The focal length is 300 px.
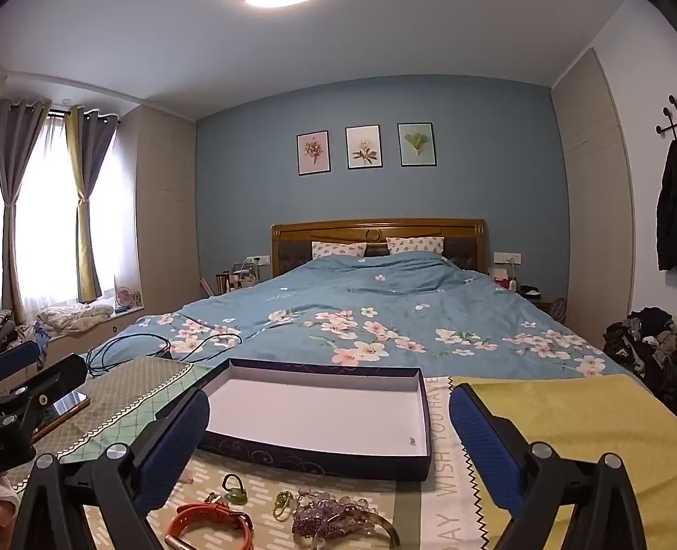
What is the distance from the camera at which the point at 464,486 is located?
19.5 cm

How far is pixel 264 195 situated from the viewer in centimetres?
267.4

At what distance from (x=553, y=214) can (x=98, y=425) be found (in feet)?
9.57

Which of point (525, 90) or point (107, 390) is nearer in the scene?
point (107, 390)

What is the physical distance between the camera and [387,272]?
1946 mm

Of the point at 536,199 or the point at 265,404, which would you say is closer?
the point at 265,404

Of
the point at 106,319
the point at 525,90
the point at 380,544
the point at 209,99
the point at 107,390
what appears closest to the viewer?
the point at 380,544

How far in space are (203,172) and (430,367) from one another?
3.07m

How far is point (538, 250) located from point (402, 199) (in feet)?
4.15

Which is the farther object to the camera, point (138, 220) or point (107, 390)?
point (138, 220)

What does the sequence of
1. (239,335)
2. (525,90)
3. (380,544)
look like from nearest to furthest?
(380,544) < (239,335) < (525,90)

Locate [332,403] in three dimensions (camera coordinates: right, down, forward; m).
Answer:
(-0.007, 0.166, 0.361)

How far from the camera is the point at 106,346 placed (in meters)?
0.80

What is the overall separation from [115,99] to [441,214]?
9.967 ft

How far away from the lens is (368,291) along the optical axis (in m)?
1.44

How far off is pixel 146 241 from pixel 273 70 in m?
1.86

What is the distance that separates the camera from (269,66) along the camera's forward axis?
1977 mm

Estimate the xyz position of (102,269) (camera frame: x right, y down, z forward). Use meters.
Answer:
(-2.127, -0.117, 2.069)

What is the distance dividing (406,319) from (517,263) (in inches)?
68.55

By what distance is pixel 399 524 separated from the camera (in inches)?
6.46

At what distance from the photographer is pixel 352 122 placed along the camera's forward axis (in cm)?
238.7

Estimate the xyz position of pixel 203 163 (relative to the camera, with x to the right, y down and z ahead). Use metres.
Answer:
(-1.434, -1.241, 2.812)

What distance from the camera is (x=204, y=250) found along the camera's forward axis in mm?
2924
